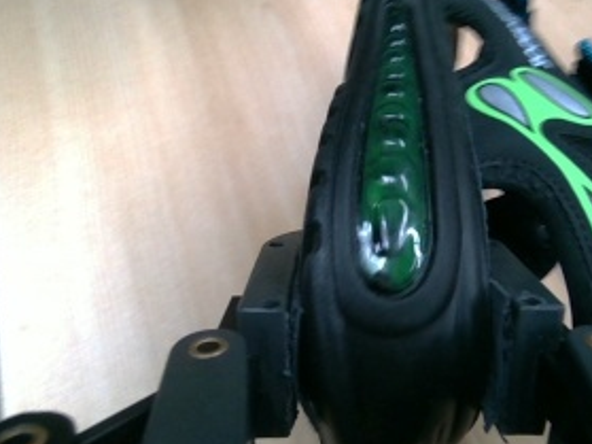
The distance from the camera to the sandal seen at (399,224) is 2.9 in.
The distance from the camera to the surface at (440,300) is 2.8 in.
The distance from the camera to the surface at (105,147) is 7.3 in.
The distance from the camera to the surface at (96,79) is 7.9 in.
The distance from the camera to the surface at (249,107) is 8.2 in.
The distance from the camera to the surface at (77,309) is 6.0 in.
